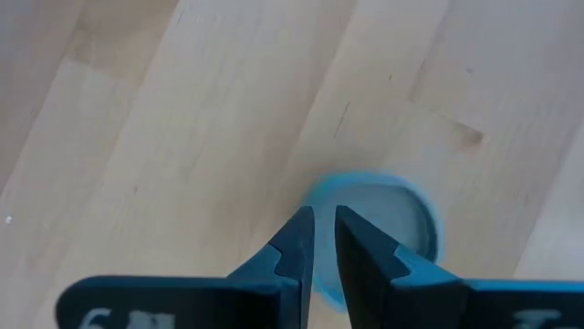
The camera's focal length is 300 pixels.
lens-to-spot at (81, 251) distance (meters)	0.165
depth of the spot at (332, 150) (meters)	0.163
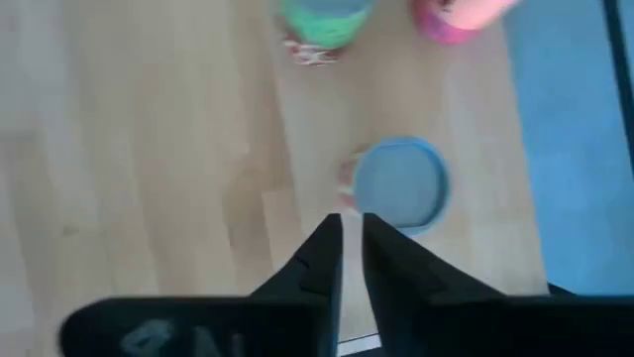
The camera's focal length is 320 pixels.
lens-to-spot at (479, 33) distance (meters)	0.266
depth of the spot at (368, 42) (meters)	0.258
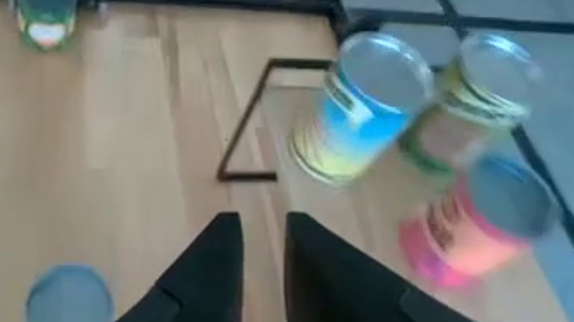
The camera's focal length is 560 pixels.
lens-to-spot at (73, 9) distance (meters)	0.579
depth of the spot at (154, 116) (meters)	0.597
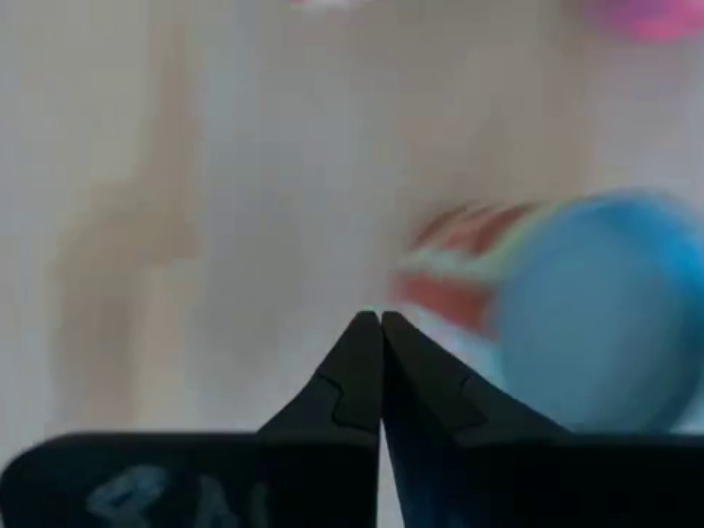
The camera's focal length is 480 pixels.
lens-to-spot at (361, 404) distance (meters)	0.067
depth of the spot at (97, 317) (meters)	0.268
